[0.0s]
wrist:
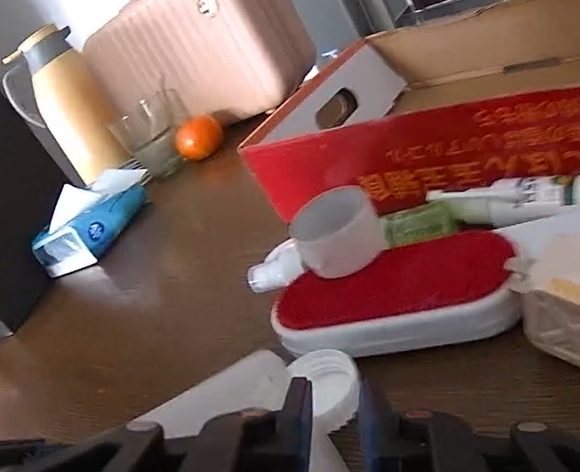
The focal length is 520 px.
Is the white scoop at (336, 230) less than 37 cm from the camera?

Yes.

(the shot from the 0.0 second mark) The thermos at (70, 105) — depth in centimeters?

Roughly 81.9 cm.

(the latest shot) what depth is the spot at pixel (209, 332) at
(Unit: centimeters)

Roughly 34.1 cm.

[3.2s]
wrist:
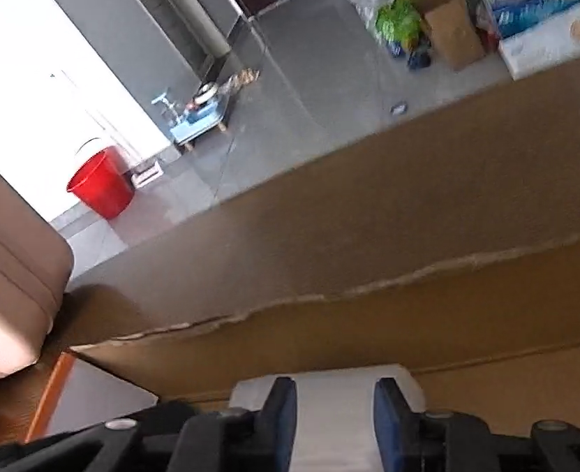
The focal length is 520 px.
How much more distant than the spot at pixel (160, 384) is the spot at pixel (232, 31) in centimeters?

Roughly 405.7 cm.

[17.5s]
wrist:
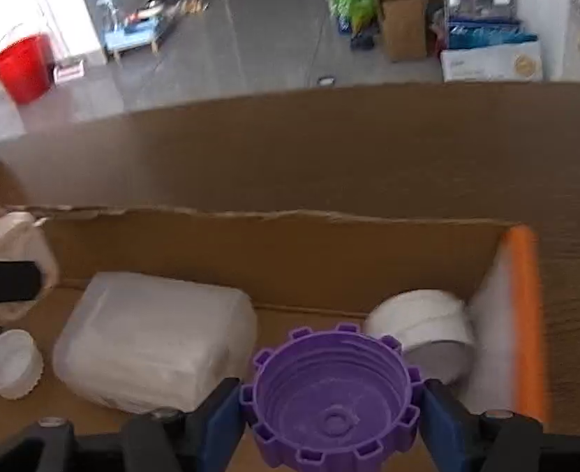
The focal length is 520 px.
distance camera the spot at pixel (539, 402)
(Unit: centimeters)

Roughly 13.7 cm.

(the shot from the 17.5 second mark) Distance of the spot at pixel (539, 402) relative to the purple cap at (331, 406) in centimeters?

Roughly 6.4 cm.

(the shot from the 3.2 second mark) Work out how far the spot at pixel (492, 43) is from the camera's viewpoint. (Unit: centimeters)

Roughly 183.4 cm.

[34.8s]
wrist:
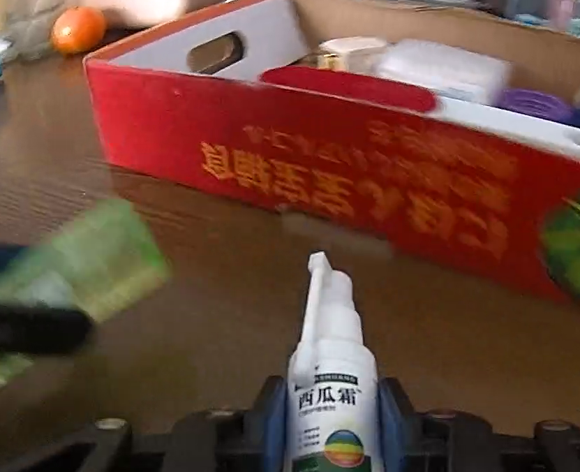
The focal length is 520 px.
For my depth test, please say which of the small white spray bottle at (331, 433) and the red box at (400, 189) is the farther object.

The red box.

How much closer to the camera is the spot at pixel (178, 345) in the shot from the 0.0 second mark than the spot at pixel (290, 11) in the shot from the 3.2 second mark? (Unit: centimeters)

364.9 cm.

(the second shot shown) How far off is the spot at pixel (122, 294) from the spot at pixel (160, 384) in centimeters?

Roughly 19.4 cm.

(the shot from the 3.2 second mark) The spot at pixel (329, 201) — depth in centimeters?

Roughly 38.1 cm.

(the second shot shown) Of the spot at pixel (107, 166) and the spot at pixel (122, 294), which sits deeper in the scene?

The spot at pixel (107, 166).

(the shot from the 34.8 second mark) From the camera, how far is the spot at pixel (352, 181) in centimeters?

Roughly 22.9 cm.

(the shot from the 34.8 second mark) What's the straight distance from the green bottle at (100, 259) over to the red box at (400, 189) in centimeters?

Roughly 12.5 cm.

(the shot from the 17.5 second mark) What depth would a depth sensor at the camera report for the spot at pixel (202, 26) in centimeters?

Roughly 279.8 cm.

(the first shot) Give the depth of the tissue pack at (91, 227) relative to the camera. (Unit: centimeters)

Roughly 57.6 cm.

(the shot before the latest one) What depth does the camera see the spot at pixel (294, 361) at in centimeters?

Roughly 14.1 cm.

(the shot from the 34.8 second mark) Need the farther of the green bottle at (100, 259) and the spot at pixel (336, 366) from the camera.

The green bottle at (100, 259).

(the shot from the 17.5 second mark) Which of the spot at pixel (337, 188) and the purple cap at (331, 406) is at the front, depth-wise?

The purple cap at (331, 406).

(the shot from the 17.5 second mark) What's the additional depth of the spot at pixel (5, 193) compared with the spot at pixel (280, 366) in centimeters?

Roughly 28.6 cm.

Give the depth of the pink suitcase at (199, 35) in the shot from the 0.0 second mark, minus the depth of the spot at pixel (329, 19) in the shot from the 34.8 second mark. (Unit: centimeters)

22.6 cm.

